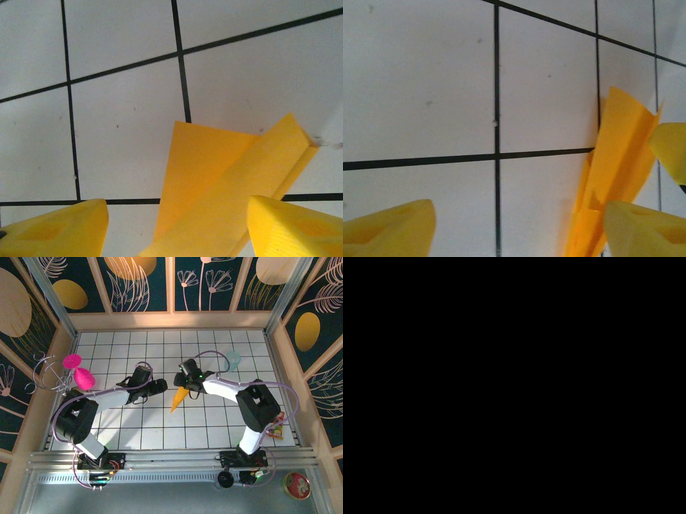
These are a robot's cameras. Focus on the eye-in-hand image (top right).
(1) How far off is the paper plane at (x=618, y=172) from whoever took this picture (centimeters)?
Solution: 20.6 centimeters.
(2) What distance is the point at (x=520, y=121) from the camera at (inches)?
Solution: 6.1 inches.
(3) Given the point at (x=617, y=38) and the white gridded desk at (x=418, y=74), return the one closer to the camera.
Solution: The white gridded desk at (x=418, y=74).
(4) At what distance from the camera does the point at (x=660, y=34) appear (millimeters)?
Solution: 263 millimeters.
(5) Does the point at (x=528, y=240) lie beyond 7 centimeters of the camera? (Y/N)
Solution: Y.
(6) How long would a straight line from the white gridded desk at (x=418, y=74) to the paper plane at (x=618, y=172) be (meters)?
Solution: 0.181 meters.
